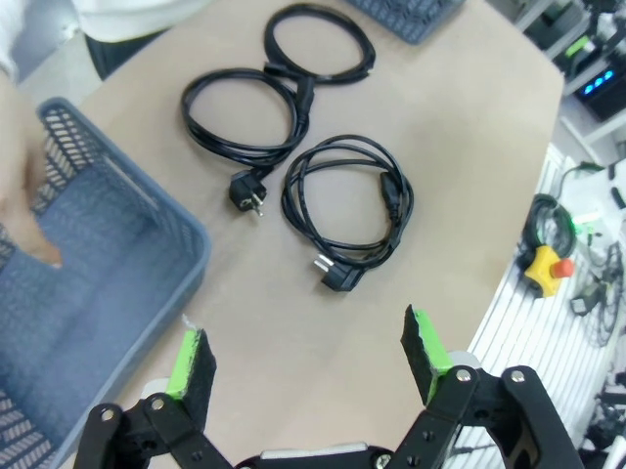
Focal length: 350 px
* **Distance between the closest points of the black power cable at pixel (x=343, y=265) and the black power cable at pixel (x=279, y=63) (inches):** 3
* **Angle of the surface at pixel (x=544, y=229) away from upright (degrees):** 77
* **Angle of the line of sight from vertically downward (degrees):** 19
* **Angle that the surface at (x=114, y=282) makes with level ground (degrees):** 1
